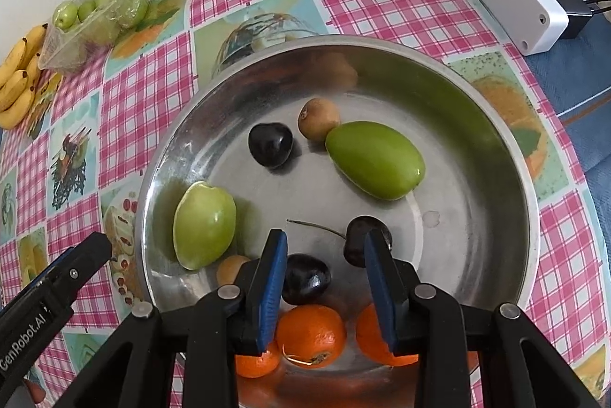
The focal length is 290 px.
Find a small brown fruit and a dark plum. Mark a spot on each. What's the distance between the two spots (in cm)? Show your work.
Small brown fruit: at (318, 118), depth: about 16.6 cm
Dark plum: at (271, 141), depth: about 16.9 cm
Gap across the image: about 3.1 cm
Depth gap = 16.9 - 16.6 = 0.3 cm
Straight-line distance = sqrt(gap across the image^2 + depth gap^2) = sqrt(3.1^2 + 0.3^2) = 3.1 cm
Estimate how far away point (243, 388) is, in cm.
12.7
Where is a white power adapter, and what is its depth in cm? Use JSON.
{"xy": [524, 7], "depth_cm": 15.6}
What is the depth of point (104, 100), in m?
0.237
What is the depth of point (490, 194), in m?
0.145
